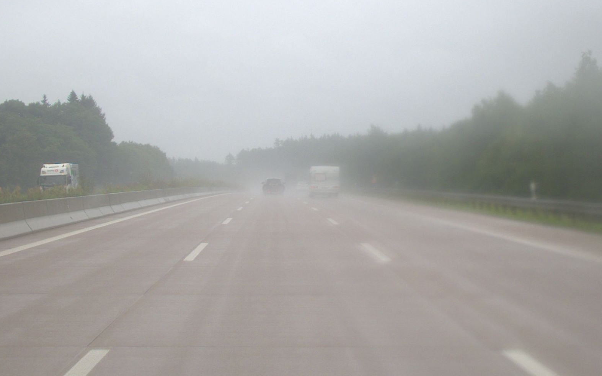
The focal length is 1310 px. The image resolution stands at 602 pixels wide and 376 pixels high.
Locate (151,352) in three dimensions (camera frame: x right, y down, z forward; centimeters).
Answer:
(-127, 140, 1119)

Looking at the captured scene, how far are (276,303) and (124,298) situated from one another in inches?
76.0

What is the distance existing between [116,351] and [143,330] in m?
1.81

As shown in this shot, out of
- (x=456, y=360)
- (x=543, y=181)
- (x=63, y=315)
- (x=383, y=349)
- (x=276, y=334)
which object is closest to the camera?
(x=456, y=360)

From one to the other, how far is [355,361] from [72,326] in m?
3.45

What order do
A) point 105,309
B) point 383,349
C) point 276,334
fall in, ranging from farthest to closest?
point 105,309
point 276,334
point 383,349

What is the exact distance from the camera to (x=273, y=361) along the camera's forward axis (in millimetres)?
10807

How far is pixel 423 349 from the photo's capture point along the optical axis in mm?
11424

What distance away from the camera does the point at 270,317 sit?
46.0ft

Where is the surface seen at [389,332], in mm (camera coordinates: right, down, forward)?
(846, 1376, 12554)

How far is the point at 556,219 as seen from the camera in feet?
139

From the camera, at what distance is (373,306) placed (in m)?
15.4

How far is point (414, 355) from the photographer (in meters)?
11.0

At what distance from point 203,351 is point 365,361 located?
1.44 meters

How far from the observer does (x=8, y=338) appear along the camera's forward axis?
480 inches

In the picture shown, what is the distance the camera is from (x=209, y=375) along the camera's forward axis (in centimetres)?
980

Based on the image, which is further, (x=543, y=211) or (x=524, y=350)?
(x=543, y=211)

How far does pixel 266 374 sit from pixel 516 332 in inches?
152

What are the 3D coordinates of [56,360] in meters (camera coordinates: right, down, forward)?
(-1.99, 1.40, 10.68)

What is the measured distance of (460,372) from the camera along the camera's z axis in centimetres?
1019

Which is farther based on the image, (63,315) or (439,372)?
(63,315)

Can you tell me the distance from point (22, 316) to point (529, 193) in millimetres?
35172

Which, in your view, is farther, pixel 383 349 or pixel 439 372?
pixel 383 349
